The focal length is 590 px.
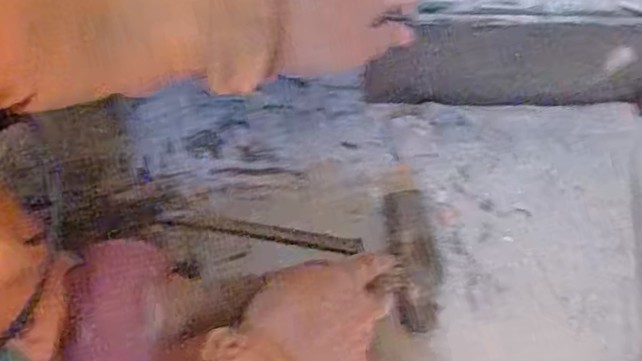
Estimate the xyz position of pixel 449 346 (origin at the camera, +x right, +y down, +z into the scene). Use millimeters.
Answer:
(115, 148, 537)

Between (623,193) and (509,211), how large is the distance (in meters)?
0.11

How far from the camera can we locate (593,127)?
1.844ft

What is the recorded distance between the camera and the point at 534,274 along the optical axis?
0.55 meters

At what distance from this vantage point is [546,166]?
1.855 feet

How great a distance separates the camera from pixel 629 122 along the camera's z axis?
0.56 metres

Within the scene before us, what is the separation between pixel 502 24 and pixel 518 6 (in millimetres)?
16

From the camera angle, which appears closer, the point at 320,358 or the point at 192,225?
the point at 320,358

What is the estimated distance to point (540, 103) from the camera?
1.864 ft

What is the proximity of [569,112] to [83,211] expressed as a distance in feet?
1.54

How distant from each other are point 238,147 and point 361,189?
12.5 cm

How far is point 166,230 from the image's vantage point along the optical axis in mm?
552

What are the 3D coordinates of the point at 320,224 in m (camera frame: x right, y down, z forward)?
(-0.001, 0.041, 0.555)

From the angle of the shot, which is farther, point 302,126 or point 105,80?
point 302,126

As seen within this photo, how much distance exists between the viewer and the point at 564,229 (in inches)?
21.86

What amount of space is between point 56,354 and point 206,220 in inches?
8.65

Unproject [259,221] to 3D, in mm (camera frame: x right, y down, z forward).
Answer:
(-58, 38, 557)

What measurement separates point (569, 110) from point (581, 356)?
22.6cm

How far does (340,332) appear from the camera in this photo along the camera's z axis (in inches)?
15.12

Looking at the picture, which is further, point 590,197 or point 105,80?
point 590,197

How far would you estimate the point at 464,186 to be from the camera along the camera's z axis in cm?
56.1
